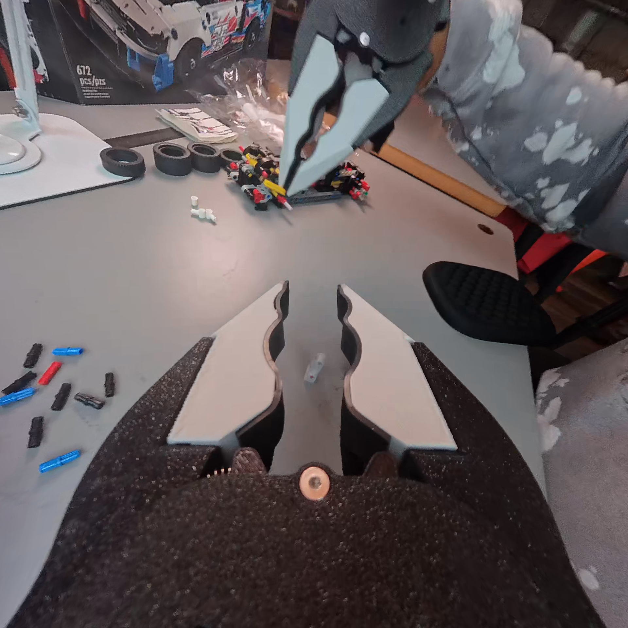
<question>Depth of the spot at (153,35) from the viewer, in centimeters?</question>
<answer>39.5 centimeters, roughly.</answer>
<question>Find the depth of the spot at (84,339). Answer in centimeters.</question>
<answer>It's roughly 18.9 centimeters from the lens.</answer>
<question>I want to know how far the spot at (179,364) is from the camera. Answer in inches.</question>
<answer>Roughly 3.4 inches from the viewpoint.</answer>
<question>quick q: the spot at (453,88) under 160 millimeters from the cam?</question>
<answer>no</answer>
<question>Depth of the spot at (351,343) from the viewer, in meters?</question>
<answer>It's about 0.101 meters away.</answer>
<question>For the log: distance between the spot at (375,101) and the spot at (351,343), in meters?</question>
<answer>About 0.189 meters, straight-line.</answer>
